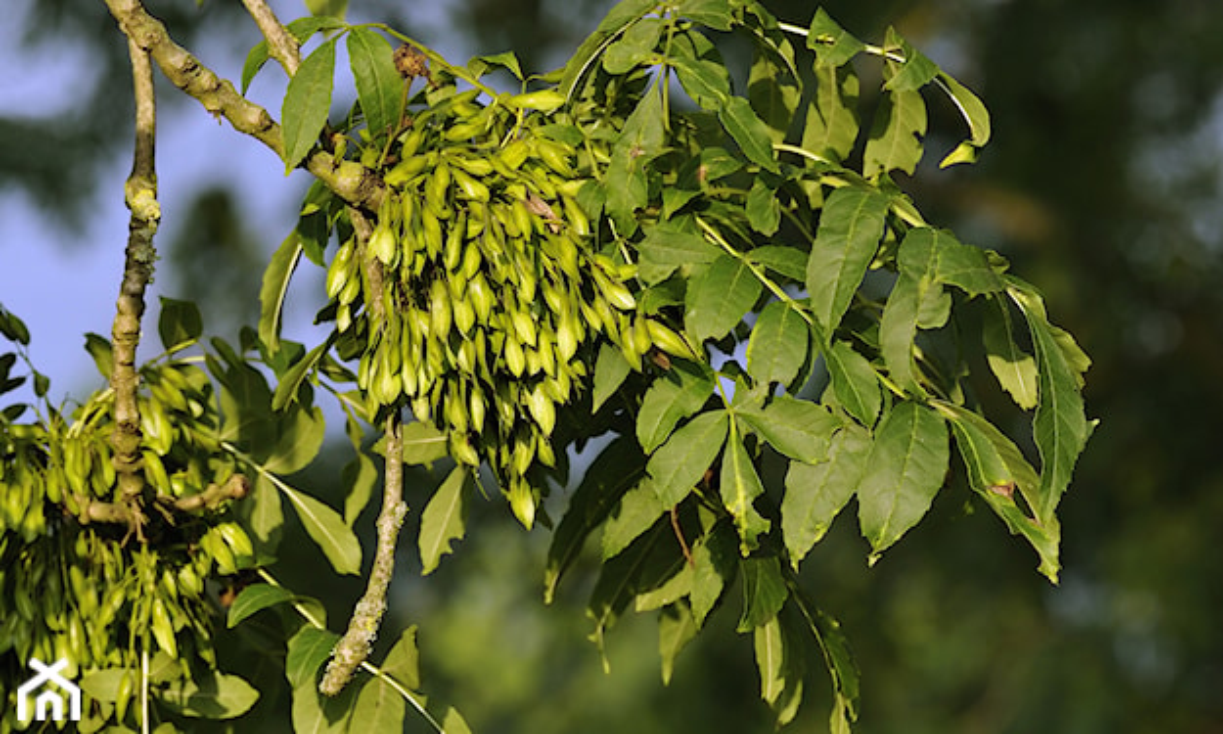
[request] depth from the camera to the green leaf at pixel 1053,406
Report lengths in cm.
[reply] 83.2 cm
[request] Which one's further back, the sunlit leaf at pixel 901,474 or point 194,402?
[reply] point 194,402
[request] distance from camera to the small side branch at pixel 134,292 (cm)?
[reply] 92.6 cm
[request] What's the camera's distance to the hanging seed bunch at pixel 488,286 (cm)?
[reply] 81.8 cm
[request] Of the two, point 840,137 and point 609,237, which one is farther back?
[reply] point 840,137
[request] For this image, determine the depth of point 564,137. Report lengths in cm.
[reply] 87.0 cm
